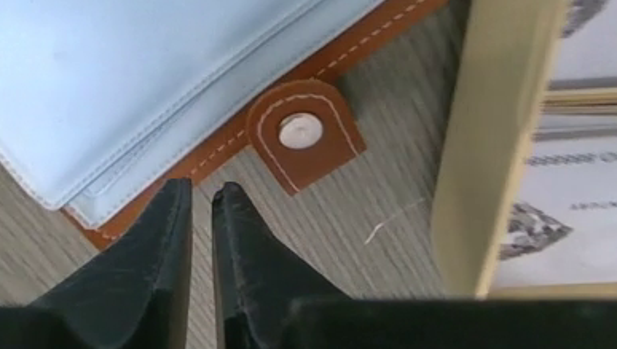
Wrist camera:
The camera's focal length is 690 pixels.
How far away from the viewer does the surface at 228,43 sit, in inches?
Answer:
About 5.6 inches from the camera.
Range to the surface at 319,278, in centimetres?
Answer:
9.3 centimetres, roughly.
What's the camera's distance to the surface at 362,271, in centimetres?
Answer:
19.9 centimetres or so.
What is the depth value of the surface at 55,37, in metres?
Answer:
The camera is 0.137 metres from the surface at 55,37.
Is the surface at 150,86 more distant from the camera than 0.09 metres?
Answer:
yes
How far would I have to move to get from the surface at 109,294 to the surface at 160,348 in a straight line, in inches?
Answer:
0.4 inches or so.
